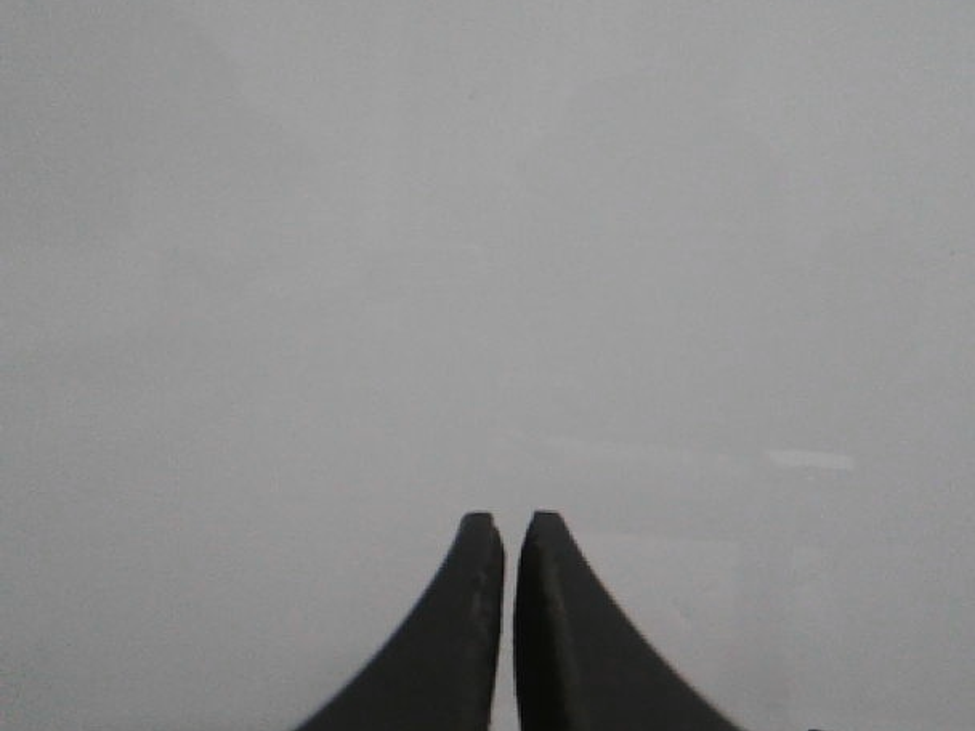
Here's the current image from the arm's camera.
[request] What left/right and up/down correction puts the bare whiteboard at pixel column 513, row 231 dead ahead of the jaws (inches)?
[reply] right by 0.1 in and up by 0.7 in
[request] What is the forward (approach-axis) distance from the jaw tips to the bare whiteboard at pixel column 513, row 231 (inches)?
[reply] 5.9 in
